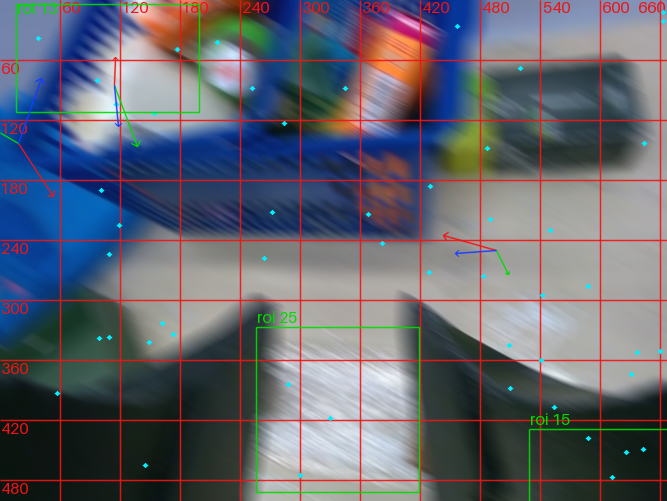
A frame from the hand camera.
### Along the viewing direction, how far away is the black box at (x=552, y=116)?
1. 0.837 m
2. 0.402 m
2

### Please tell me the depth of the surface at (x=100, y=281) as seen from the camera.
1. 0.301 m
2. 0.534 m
2

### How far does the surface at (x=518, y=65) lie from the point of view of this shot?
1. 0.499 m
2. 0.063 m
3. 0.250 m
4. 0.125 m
1

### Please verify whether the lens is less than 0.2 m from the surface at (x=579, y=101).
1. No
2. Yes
1

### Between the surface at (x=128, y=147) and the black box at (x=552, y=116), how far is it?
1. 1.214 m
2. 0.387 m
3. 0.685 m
2

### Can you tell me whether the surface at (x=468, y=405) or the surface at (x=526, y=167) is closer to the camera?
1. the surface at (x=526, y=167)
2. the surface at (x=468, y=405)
2

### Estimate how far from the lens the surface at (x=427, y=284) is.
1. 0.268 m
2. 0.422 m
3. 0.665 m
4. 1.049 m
2

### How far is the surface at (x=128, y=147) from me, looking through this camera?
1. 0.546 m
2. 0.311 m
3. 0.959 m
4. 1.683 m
2

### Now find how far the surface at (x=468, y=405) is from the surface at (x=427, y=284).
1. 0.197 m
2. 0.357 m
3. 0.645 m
2

